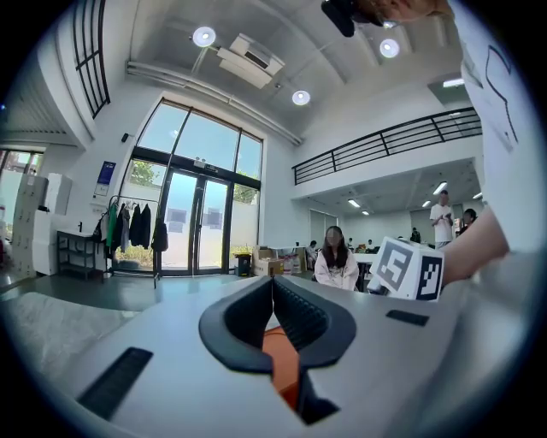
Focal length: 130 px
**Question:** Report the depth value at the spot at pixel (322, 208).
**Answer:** The depth is 5.8 meters.

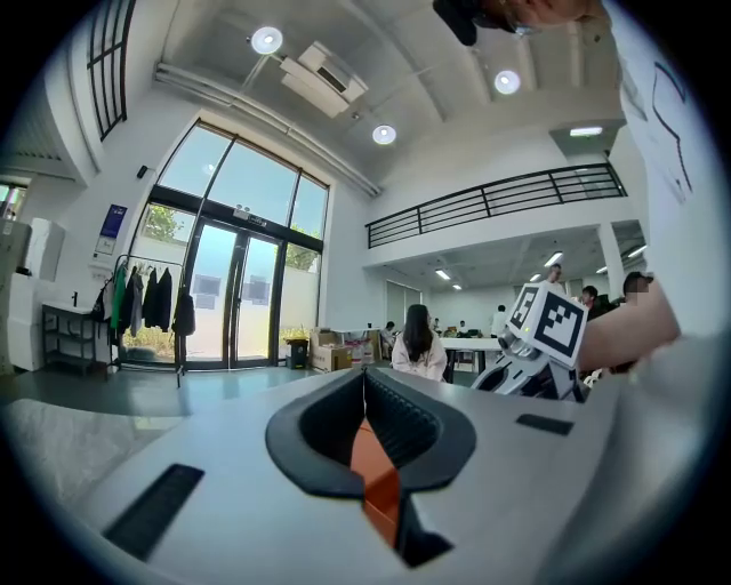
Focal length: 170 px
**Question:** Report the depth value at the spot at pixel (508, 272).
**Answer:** The depth is 4.7 meters.

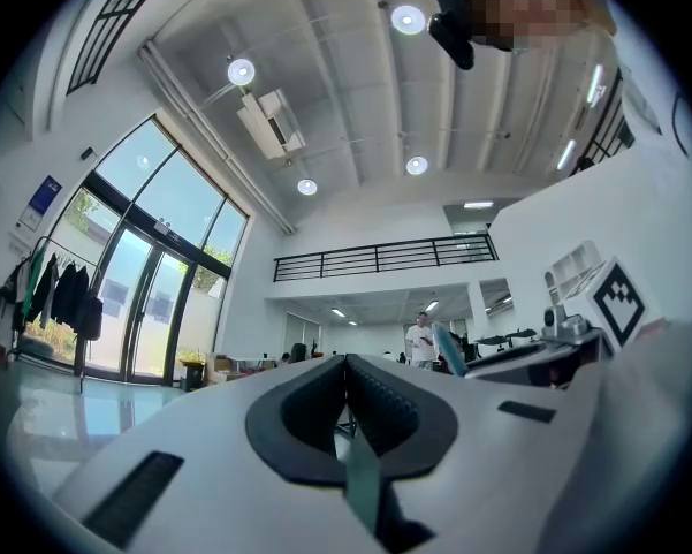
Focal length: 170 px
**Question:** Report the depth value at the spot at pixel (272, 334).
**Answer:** The depth is 4.7 meters.

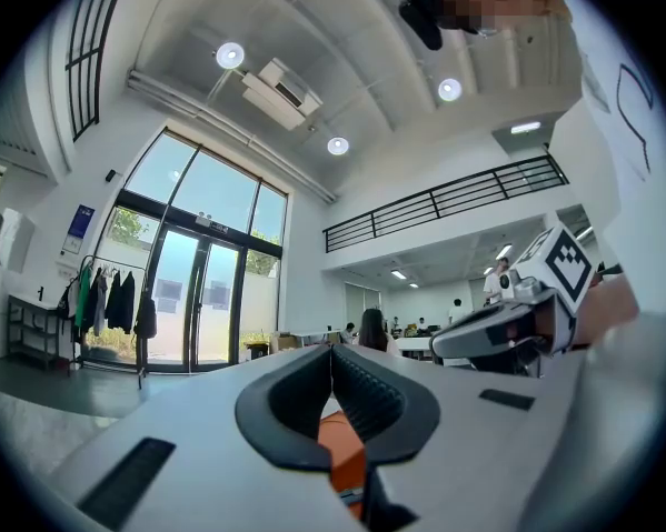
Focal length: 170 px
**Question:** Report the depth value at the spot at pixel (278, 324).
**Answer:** The depth is 3.5 meters.

